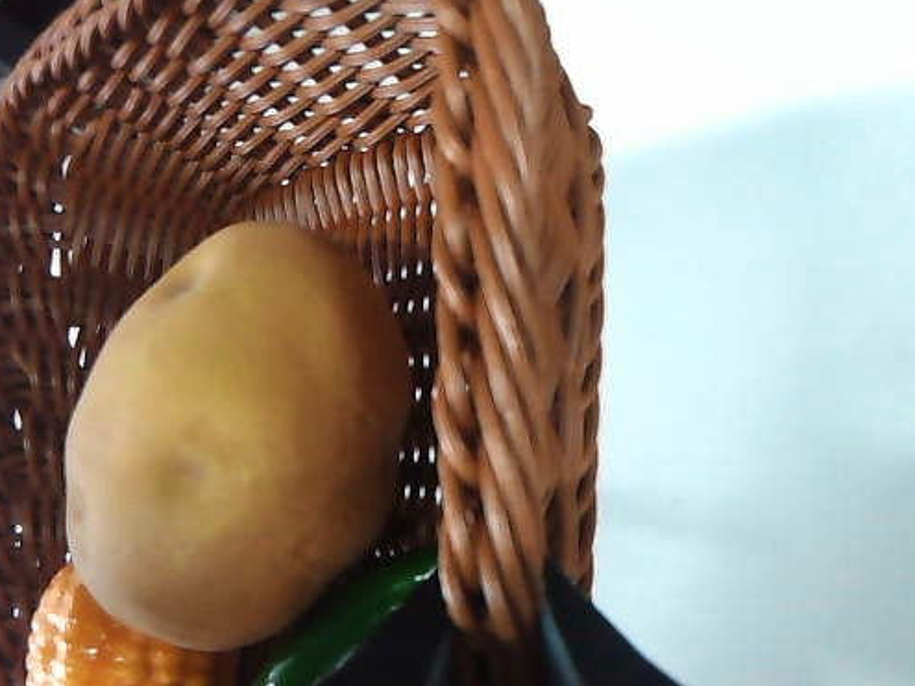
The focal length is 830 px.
Imagine someone sliding the basket at pixel <400, 117> over to the corn at pixel <104, 681>. Right or left, in the image? left
To reach the tan potato at pixel <241, 420>, which way would the basket at pixel <400, 117> need to slide across the image, right or left? left
Robot gripper fingers open to 0.048 metres: is the tan potato at pixel <241, 420> too wide to fit between them? Yes
Compared with the corn at pixel <104, 681>, is the tan potato at pixel <241, 420> down or up in the picture? up
